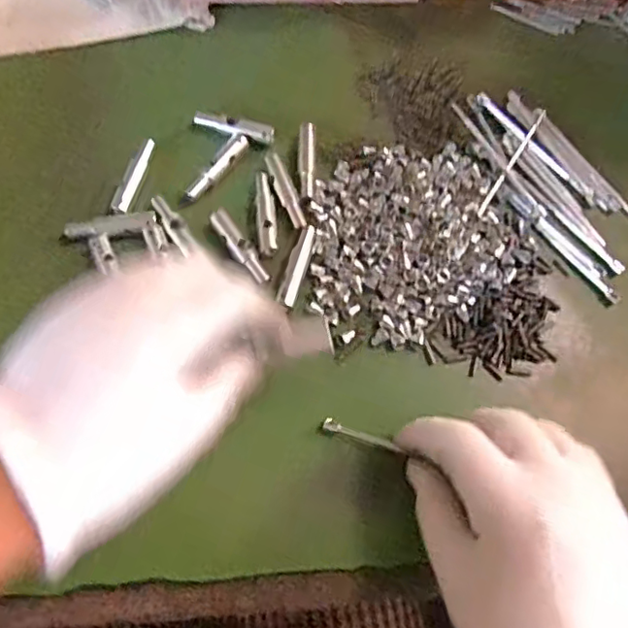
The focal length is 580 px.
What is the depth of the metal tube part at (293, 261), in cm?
32.9
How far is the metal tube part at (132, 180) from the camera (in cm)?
35.0
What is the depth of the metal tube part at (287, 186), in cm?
34.6
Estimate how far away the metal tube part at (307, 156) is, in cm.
35.7
